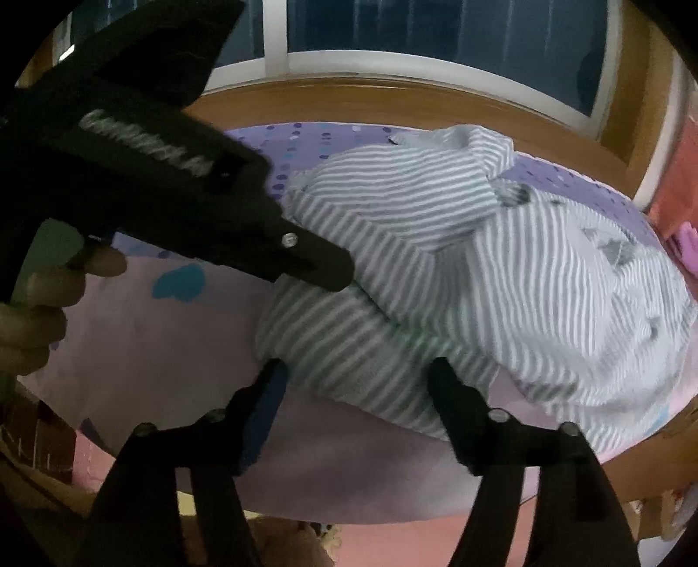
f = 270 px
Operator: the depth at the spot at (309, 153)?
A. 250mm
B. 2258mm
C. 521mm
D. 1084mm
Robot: A.
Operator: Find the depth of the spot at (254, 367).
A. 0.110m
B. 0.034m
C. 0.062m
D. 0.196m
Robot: A.
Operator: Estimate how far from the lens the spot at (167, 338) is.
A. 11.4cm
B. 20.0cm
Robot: A.
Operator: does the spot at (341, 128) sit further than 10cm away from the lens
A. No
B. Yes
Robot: B.
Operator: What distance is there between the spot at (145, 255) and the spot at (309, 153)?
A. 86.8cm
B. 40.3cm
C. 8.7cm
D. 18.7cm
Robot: D.
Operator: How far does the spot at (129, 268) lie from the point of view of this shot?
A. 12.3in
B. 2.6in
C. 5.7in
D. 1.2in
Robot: C.
